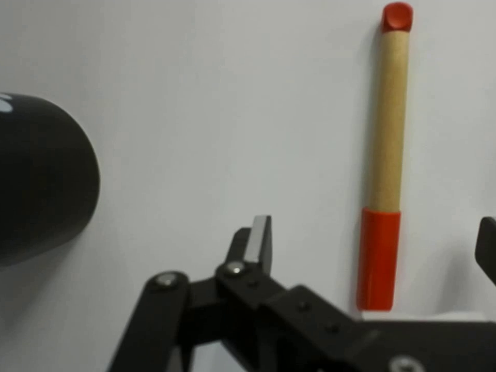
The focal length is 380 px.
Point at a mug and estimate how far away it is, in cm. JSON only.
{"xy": [29, 181], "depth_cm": 16.2}
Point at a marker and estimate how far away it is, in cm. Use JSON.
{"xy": [392, 124], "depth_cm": 17.1}
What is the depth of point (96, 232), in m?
0.214
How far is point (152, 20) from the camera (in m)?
0.194
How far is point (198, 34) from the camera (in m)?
0.191
